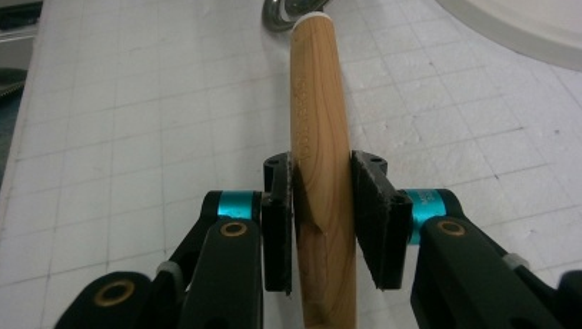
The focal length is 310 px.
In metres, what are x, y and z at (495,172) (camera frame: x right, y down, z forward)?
(0.088, 0.003, 0.134)

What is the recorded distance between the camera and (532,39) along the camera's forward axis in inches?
6.15

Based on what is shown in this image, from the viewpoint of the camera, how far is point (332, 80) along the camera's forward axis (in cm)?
10.3

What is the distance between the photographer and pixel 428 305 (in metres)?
0.07

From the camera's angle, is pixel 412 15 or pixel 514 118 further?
pixel 412 15

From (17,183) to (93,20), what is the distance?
110 millimetres

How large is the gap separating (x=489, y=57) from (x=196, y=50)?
6.23 inches

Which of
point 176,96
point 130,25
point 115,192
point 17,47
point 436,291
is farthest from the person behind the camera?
point 17,47

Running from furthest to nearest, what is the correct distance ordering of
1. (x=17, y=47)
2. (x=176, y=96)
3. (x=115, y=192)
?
(x=17, y=47)
(x=176, y=96)
(x=115, y=192)

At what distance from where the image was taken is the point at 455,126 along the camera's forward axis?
0.14 metres

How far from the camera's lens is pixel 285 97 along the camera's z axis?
15.6cm

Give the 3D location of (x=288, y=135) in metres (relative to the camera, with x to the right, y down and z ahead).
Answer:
(-0.001, -0.014, 0.147)

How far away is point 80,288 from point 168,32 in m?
0.14

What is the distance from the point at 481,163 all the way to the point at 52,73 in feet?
0.74

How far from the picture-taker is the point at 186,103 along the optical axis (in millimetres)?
158

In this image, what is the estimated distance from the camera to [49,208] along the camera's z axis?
136mm

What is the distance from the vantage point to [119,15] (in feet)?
0.63

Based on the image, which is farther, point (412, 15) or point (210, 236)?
point (412, 15)

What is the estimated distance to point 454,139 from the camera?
0.14m

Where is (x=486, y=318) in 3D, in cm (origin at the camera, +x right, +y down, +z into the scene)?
(2.8, 2.2, 4.5)

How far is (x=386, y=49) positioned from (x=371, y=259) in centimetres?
13.2

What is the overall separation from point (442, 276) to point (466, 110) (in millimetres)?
117
